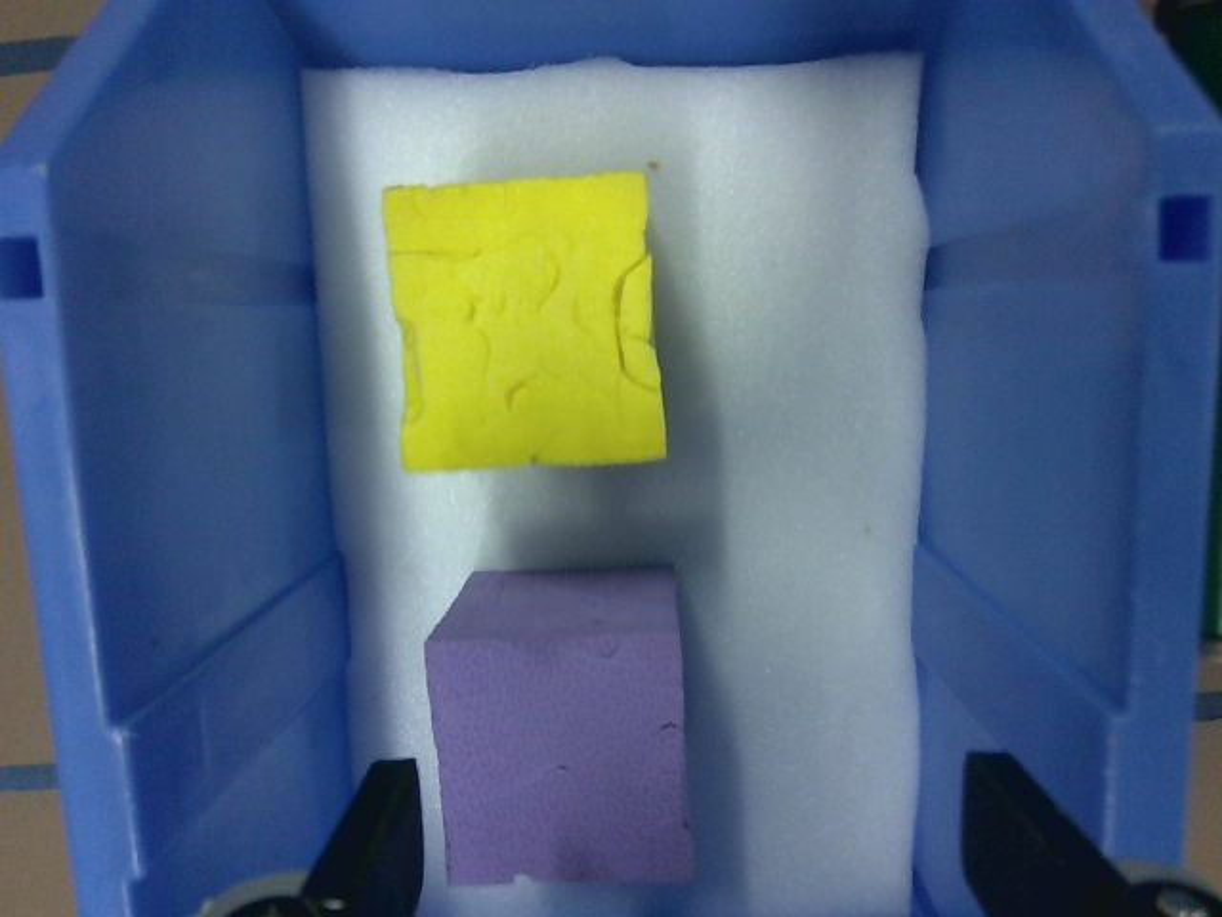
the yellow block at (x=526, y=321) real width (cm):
5.5
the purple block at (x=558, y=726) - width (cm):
5.8
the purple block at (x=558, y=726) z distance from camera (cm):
20.4
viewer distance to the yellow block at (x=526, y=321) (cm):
19.2
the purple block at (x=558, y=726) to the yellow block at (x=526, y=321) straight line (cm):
9.3
